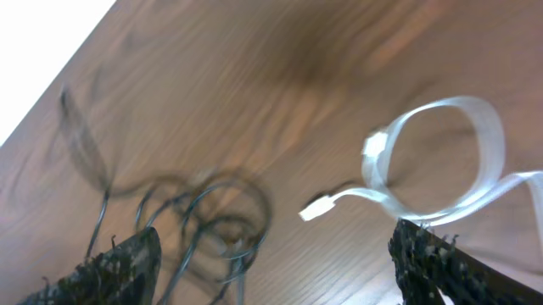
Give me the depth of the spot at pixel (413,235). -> Roughly 9 centimeters
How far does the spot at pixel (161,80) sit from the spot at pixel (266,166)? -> Roughly 19 centimeters
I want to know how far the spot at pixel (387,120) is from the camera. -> Roughly 26 centimeters
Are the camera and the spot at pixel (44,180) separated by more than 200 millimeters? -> Yes
